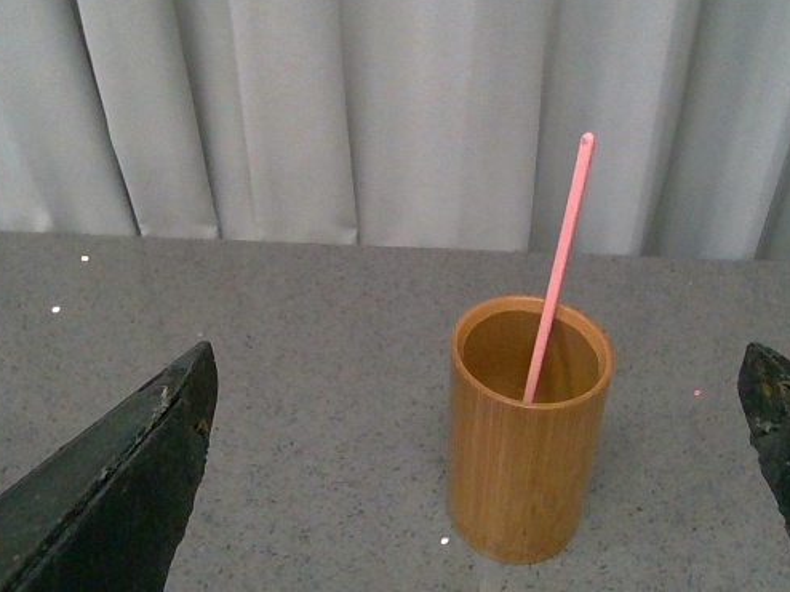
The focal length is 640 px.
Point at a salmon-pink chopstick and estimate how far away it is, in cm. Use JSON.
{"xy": [584, 152], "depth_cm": 33.8}
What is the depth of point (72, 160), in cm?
60.7
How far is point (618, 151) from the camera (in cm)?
58.0
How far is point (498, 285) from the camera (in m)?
0.578
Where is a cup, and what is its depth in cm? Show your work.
Pixel: (520, 456)
Edge pixels: (451, 427), (598, 431)
Size in pixels = √((598 - 451)² + (431 - 427)²) = 147 px
Physical size ≈ 7.5 cm
Depth = focal length · physical size / size in pixels = 640 · 7.5 / 147 = 32.7 cm
